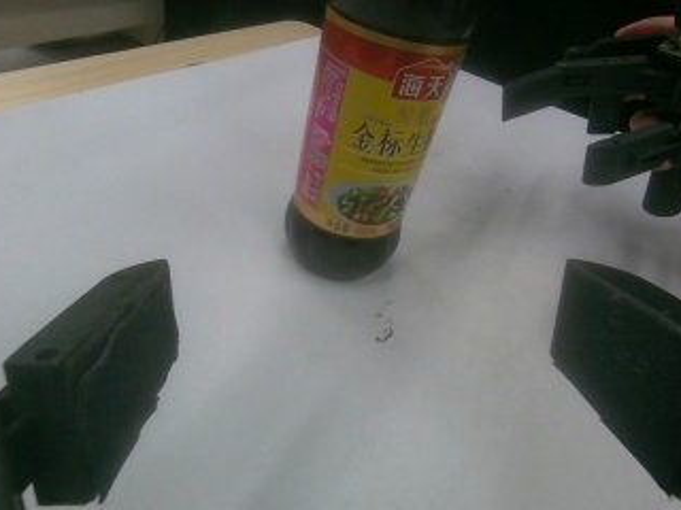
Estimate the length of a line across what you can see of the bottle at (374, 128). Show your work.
Physical size ≈ 5.4 cm
Endpoints: (312, 107), (426, 147)
Size in pixels = sqrt((426 - 312)^2 + (147 - 107)^2) = 121 px
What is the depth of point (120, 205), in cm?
27.2
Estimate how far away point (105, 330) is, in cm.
6.9
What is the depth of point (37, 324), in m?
0.20
